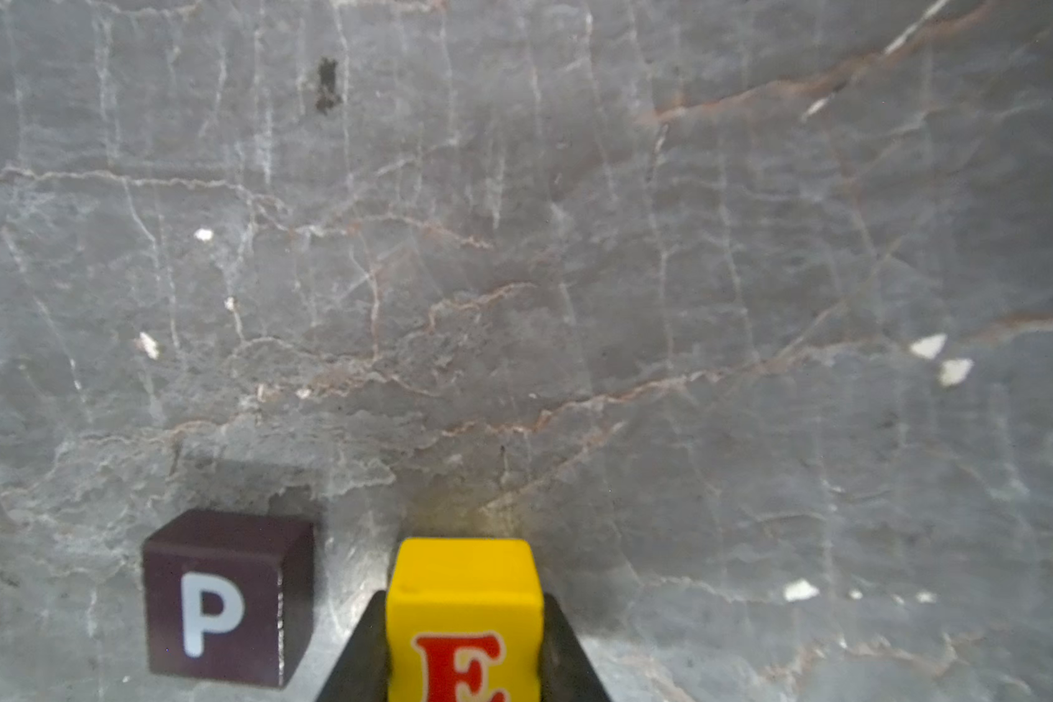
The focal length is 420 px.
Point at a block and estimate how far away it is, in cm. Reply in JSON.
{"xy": [465, 592], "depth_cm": 7.8}
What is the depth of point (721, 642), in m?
0.10
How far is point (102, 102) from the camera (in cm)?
8.4
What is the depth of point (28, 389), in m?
0.10
